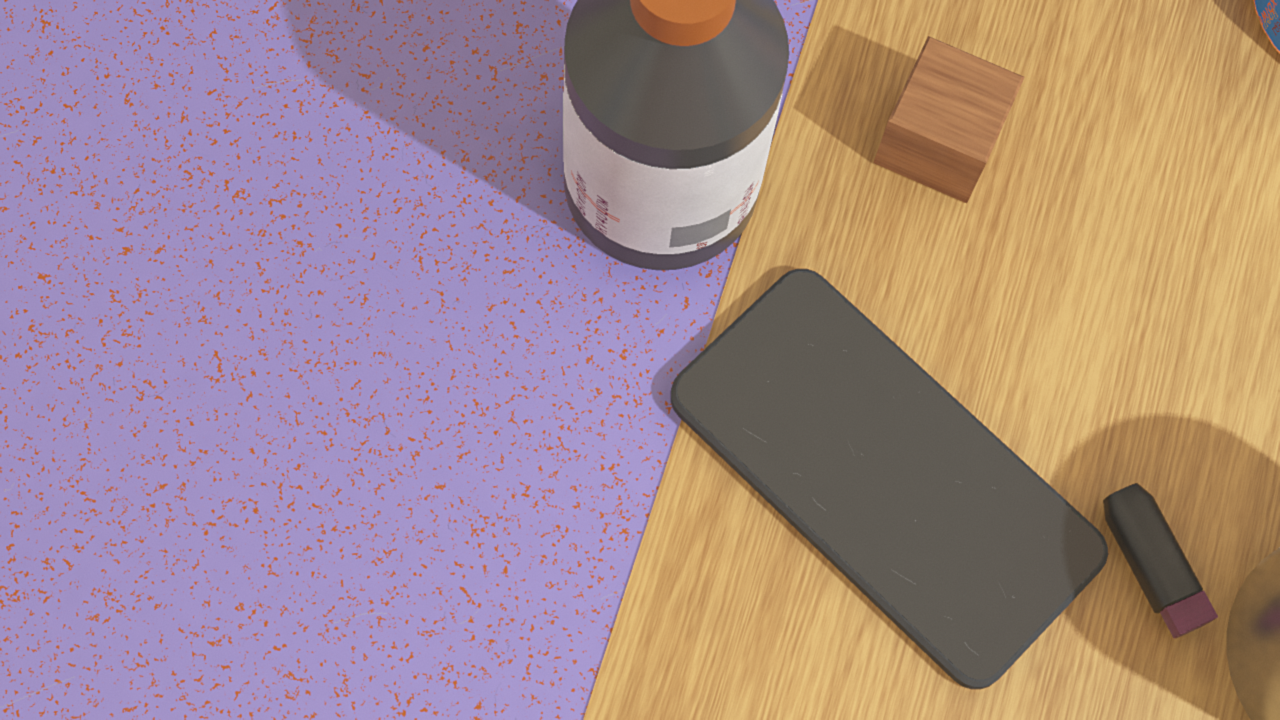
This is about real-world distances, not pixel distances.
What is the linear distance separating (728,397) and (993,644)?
0.379 feet

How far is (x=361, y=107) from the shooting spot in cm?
69.1

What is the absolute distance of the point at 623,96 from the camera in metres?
0.58

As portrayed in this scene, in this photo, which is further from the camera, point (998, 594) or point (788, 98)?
point (788, 98)

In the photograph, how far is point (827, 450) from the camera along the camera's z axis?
0.65 metres

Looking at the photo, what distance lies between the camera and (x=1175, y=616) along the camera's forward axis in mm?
628

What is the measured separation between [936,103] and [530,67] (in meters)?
0.14

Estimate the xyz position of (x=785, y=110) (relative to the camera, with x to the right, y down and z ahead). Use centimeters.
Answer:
(5.1, -8.7, 69.6)

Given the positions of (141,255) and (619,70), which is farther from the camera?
(141,255)

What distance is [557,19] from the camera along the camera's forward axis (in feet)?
2.31

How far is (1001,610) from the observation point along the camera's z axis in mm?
632

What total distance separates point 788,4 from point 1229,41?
158 millimetres

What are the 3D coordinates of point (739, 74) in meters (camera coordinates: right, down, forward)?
(0.029, -0.083, 0.577)

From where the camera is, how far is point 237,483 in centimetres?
64.5

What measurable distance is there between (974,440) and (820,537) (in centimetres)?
6.1

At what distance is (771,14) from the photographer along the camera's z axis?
23.33 inches

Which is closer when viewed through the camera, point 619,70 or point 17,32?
point 619,70
